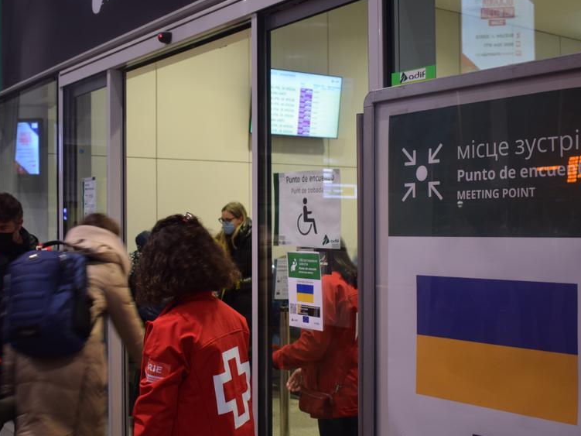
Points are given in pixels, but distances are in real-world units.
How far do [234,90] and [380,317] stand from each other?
642 cm

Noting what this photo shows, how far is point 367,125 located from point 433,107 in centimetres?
25

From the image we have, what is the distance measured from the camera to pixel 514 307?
6.94 ft

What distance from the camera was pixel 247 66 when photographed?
27.8 feet

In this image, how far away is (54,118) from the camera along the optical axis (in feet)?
20.1

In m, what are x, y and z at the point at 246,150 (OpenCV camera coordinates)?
(-0.50, -0.76, 8.72)

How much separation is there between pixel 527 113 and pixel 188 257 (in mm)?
1167

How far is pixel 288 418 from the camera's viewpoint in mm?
4289

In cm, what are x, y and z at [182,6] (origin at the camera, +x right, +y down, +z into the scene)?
(-63, -123, 447)

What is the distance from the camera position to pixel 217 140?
8589 mm

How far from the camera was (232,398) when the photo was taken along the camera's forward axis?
2542mm

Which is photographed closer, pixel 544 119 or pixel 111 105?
pixel 544 119

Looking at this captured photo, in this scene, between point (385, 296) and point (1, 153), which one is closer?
point (385, 296)

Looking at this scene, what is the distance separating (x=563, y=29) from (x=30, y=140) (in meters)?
4.97

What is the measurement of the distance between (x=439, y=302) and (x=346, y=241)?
1172 millimetres

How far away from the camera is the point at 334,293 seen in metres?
3.52

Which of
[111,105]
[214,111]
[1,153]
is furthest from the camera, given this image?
[214,111]

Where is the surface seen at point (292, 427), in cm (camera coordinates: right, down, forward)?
(1, 120, 440)

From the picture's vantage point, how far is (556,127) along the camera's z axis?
2057mm

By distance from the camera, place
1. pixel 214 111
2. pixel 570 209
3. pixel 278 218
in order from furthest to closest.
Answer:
pixel 214 111
pixel 278 218
pixel 570 209

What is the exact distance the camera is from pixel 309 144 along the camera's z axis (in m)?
3.65

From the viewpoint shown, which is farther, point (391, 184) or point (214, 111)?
point (214, 111)

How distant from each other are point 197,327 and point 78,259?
585 millimetres
